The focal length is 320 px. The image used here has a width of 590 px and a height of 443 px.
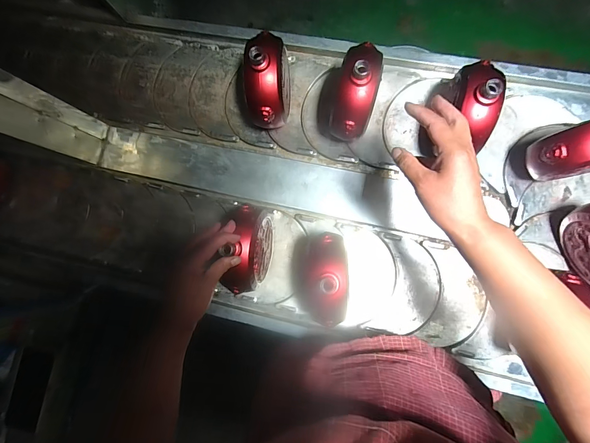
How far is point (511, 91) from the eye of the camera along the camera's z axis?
0.536 m

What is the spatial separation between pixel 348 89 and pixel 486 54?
117.3 cm

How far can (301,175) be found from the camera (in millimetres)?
569

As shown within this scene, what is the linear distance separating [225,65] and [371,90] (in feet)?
1.021

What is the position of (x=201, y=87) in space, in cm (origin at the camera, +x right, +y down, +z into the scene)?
(-18.3, -26.3, 62.2)

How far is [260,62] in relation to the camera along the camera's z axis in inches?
17.98

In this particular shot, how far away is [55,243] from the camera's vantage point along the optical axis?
0.645 m

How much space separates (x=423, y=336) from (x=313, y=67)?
0.520 meters

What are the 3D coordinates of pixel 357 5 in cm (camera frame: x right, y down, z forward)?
(25.4, -88.3, 129.8)

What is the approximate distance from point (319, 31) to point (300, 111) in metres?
0.973

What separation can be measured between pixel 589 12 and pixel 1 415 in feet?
6.723

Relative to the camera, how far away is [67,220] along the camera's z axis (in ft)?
2.085

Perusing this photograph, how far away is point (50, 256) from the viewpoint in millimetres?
660

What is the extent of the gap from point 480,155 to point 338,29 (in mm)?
1065

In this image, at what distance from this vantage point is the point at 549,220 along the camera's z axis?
0.528 meters

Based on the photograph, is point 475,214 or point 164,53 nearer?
point 475,214

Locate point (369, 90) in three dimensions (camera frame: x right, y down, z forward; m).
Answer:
(0.107, -0.188, 0.456)

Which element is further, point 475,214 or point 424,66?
point 424,66

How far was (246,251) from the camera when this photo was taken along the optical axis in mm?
457

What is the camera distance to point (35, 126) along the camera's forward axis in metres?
0.483

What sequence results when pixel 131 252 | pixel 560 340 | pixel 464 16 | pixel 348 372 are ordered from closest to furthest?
1. pixel 560 340
2. pixel 348 372
3. pixel 131 252
4. pixel 464 16

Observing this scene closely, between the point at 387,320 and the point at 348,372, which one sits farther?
the point at 387,320

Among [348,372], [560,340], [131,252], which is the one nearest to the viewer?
[560,340]
